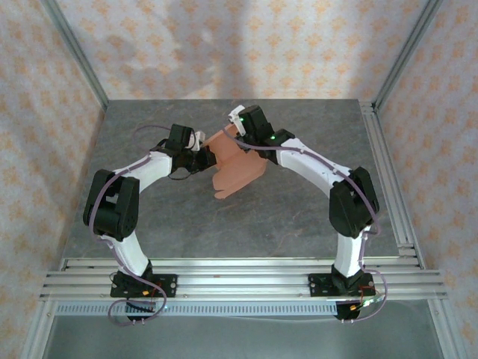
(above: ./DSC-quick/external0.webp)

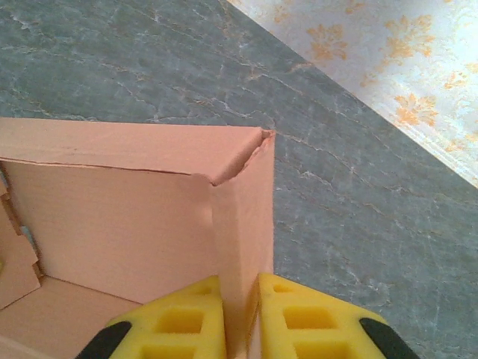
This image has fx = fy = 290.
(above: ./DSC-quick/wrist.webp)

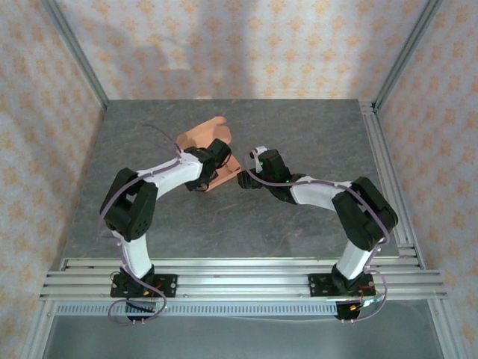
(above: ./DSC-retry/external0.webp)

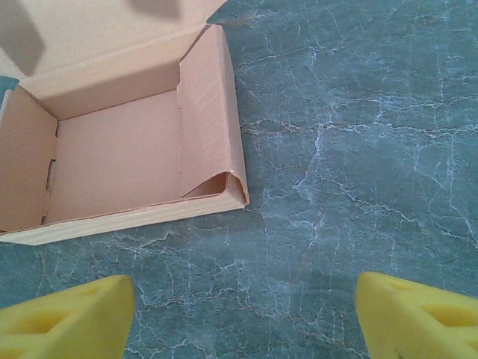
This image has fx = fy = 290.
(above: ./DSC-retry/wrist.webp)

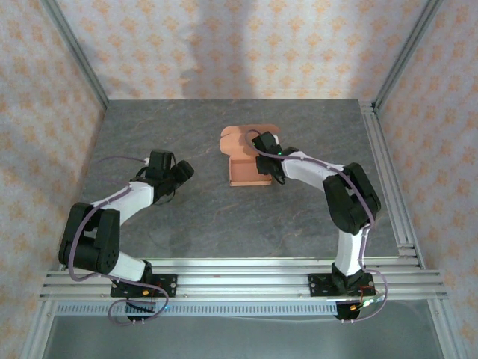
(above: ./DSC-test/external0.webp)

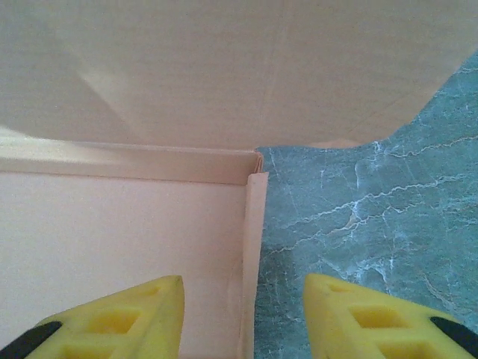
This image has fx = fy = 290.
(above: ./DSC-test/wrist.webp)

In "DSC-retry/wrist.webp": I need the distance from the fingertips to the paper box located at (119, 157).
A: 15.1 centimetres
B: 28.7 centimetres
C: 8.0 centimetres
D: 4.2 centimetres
A
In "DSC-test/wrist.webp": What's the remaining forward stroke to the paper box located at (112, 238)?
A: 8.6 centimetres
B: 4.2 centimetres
B
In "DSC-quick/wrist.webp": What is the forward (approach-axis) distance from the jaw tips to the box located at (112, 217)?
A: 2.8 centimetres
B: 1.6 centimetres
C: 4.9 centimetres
C
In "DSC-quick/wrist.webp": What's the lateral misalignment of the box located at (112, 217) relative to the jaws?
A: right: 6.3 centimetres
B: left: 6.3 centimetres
B
